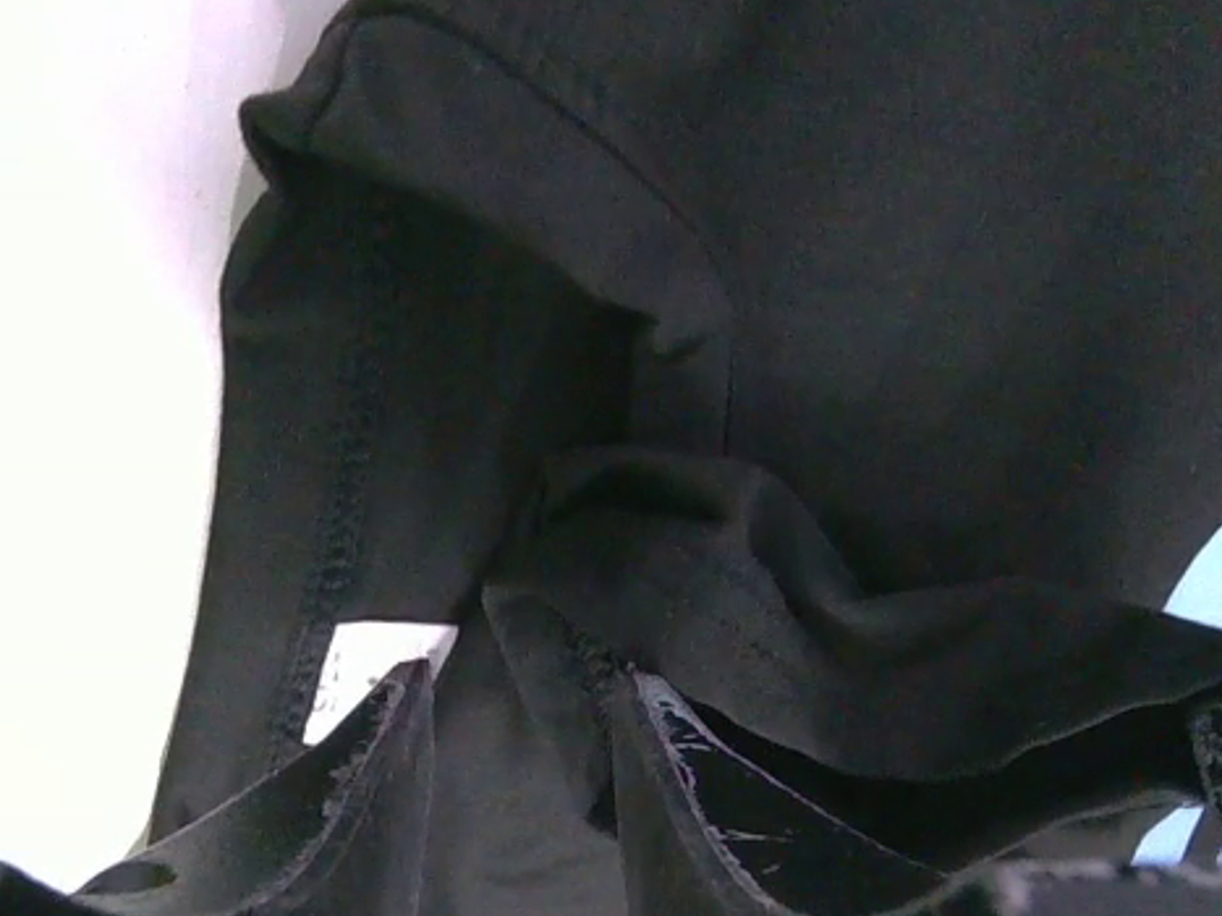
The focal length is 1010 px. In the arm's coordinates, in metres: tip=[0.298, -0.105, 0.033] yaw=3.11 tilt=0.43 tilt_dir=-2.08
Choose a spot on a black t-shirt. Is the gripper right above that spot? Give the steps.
Black t-shirt: at (812, 328)
Going straight down, the gripper lands at: (509, 634)
Offset right in the picture: about 0.049 m
Offset up in the picture: about 0.045 m
Picture right, in the arm's axes = (cos(yaw), sin(yaw)) = (cos(3.11), sin(3.11)) = (-1.000, 0.032)
Picture up, in the arm's axes = (-sin(yaw), cos(yaw)) = (-0.032, -1.000)
Move = offset right * picture right + offset up * picture up = 0.049 * (-1.000, 0.032) + 0.045 * (-0.032, -1.000) = (-0.050, -0.043) m
Goal = tip + move = (0.298, -0.105) + (-0.050, -0.043) = (0.248, -0.148) m
Length of the move = sqrt((-0.050)^2 + (-0.043)^2) = 0.066 m
Lined up (within 0.02 m)? 0.066 >= 0.02, so no
